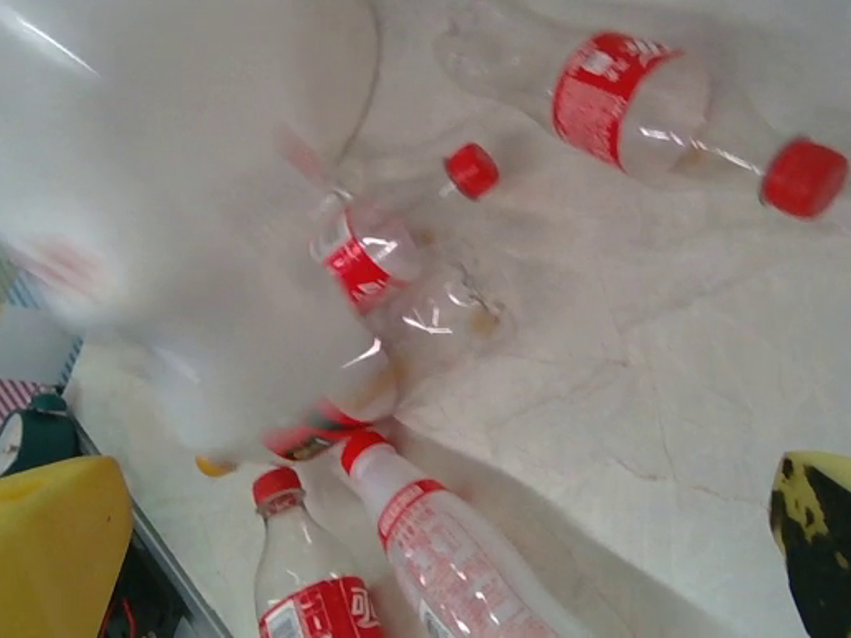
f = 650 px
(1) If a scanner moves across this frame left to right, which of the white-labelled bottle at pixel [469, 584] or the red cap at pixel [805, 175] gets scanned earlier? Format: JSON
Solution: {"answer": "the white-labelled bottle"}
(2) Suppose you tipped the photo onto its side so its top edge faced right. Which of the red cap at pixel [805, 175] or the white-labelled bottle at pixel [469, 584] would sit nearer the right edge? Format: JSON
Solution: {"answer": "the red cap"}
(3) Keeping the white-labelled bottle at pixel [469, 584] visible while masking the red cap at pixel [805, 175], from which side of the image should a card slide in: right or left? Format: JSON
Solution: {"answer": "right"}
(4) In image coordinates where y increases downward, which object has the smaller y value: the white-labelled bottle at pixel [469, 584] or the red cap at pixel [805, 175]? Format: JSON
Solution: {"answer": "the red cap"}
